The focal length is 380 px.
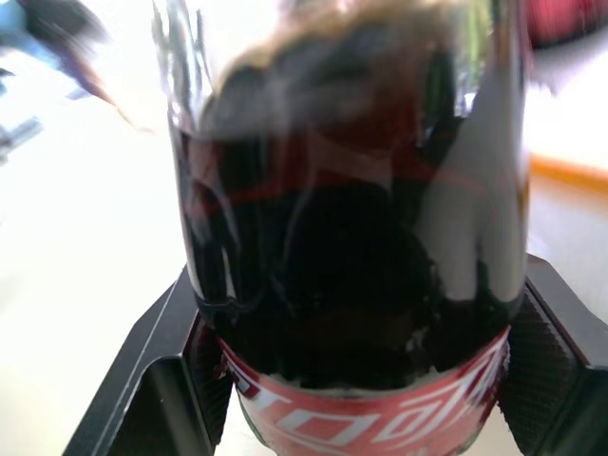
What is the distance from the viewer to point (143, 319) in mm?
64

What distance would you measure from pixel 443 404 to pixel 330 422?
0.02 m

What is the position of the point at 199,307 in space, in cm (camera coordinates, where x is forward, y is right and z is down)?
(6.3, -1.7, 1.3)

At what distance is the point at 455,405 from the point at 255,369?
0.108ft

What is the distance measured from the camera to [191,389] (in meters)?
0.06

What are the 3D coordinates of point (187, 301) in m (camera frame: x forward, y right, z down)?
(0.067, -0.020, 0.013)

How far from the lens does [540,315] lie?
6.0cm

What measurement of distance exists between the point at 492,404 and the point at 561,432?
0.035 feet

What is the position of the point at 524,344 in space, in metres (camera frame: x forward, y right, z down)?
(0.063, 0.038, 0.020)

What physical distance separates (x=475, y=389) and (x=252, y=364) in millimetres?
37

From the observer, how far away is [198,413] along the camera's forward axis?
0.202 feet

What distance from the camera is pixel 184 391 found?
0.06 m

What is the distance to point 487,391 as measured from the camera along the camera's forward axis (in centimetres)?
6.3

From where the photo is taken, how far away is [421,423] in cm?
5.8

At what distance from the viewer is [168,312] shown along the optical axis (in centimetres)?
6.5

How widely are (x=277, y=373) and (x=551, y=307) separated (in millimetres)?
46

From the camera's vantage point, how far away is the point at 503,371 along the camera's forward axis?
0.214 ft

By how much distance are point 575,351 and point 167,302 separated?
0.07 m
